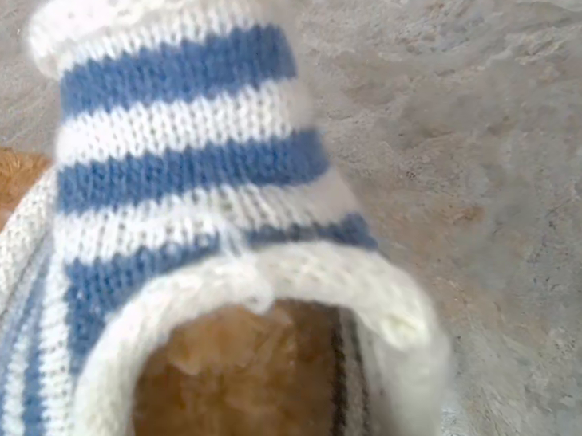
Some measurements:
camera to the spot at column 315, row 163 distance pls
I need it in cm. It's 9.1 cm away.
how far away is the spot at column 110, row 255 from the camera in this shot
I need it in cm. The camera is 7.9 cm from the spot at column 110, row 255.
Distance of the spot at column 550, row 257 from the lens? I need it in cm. Close to 37.8 cm.
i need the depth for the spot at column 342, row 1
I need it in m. Close to 0.428 m.
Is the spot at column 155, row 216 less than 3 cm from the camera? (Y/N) N
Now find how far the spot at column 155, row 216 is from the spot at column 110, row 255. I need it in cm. Close to 0.9 cm.
